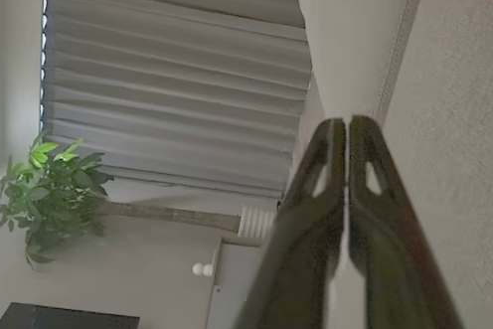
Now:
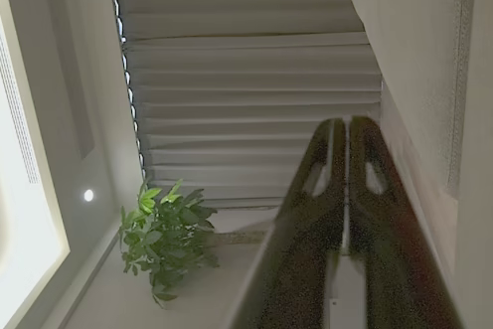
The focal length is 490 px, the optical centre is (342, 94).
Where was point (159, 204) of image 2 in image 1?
[52, 160]
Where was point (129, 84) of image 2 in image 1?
[44, 29]
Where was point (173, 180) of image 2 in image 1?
[72, 138]
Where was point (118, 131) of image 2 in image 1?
[22, 76]
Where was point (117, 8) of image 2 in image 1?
out of view
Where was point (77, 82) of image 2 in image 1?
out of view
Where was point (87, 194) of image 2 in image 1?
out of view
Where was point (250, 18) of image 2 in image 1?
out of view
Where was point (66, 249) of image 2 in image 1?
out of view
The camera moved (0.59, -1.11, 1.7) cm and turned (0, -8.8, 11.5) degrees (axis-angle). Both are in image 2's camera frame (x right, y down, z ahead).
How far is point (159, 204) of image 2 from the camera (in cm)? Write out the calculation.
Match in image 1: (52, 160)
Lens distortion: small
With the camera's turn undone = (52, 160) rotated by (0, 8.8, -11.5) degrees = (162, 201)
Parallax in x = 162 - 159 = 3 px, too small to triangulate
Depth by eye ≈ 358.5 cm
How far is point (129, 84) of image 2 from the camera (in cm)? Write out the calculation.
Match in image 1: (44, 29)
Lens distortion: small
With the camera's turn undone = (44, 29) rotated by (0, 8.8, -11.5) degrees = (132, 83)
Parallax in x = 132 - 129 = 3 px, too small to triangulate
Depth by eye ≈ 396.0 cm
